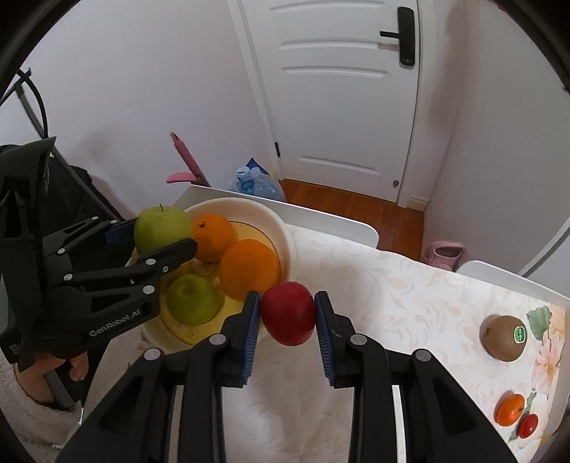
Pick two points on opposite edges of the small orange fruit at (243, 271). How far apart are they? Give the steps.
True size ≈ 5.8 cm
Opposite edges: (221, 288), (272, 251)
Size in the image = √((272 − 221)² + (288 − 251)²) = 63 px
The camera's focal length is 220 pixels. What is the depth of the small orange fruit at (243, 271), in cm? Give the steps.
Distance from the camera = focal length × true size ÷ size in the image = 220 × 5.8 ÷ 63 = 20.3 cm
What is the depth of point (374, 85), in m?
0.694
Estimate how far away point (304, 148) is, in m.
1.177
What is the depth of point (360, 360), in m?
0.065
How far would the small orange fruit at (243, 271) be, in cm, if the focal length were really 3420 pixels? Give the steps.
Distance from the camera = focal length × true size ÷ size in the image = 3420 × 5.8 ÷ 63 = 314.9 cm
